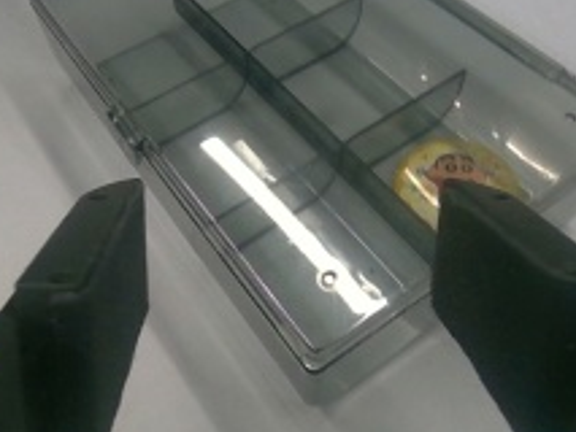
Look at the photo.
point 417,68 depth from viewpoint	0.244 m
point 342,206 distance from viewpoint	0.216 m
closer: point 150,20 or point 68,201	point 68,201
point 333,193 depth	0.218 m
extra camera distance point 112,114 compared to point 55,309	0.120 m
